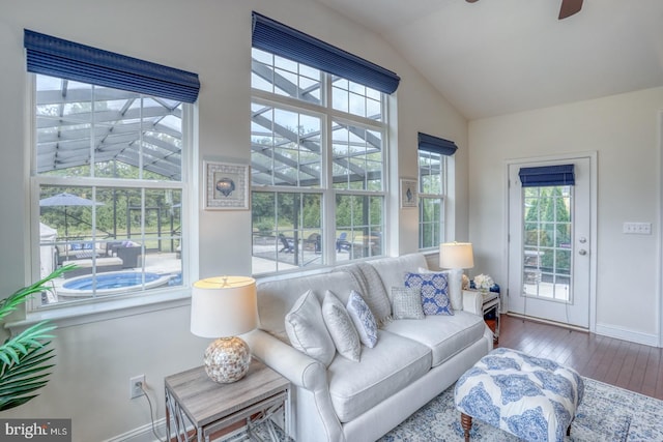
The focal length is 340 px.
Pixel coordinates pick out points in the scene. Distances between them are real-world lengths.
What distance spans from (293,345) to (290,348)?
0.16 ft

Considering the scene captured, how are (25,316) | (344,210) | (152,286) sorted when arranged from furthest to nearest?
1. (344,210)
2. (152,286)
3. (25,316)

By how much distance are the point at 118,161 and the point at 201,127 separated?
53cm

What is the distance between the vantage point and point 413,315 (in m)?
2.79

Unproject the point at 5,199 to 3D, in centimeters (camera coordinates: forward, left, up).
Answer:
(160, 155, 10)

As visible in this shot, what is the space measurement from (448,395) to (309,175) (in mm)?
2062

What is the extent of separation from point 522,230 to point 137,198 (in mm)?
4303

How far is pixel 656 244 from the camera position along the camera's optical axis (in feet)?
11.2

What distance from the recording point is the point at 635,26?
9.37ft

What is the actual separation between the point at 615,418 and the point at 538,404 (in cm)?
110

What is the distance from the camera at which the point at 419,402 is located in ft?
7.22

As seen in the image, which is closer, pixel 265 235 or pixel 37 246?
pixel 37 246

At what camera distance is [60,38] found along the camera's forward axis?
1.70 metres

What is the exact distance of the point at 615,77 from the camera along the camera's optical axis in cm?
338

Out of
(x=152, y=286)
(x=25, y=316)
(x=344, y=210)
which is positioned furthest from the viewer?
(x=344, y=210)

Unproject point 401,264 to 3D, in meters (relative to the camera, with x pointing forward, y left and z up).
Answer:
(3.24, -0.67, -0.42)

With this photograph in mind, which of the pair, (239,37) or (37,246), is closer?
(37,246)

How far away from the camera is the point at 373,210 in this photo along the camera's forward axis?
11.6 ft

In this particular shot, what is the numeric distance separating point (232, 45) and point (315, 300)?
1.84 m

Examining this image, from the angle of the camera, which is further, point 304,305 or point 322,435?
point 304,305

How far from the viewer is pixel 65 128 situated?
1836mm

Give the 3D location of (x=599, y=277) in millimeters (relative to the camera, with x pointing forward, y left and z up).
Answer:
(3762, -3001, -639)

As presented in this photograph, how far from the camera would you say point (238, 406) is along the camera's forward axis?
1.55 meters
